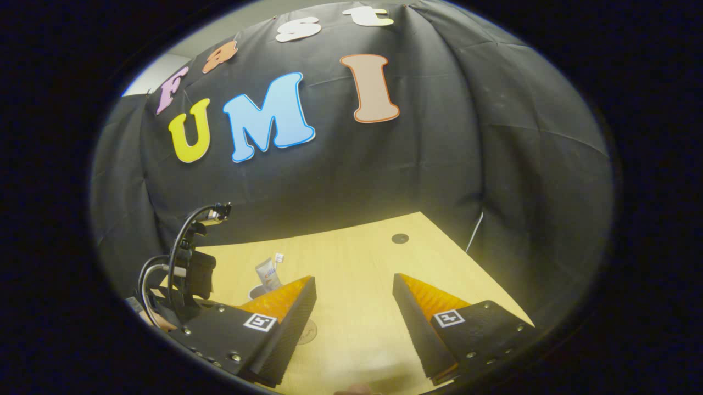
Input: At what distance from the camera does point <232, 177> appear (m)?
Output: Roughly 0.590 m.
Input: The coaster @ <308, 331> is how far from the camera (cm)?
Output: It's about 24.3 cm away.
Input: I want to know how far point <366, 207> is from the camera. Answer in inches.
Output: Maybe 25.2 in.
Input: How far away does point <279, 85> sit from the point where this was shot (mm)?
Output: 454 mm or so.
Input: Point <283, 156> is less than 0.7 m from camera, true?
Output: yes
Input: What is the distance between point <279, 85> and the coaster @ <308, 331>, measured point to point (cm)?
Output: ~79.7 cm
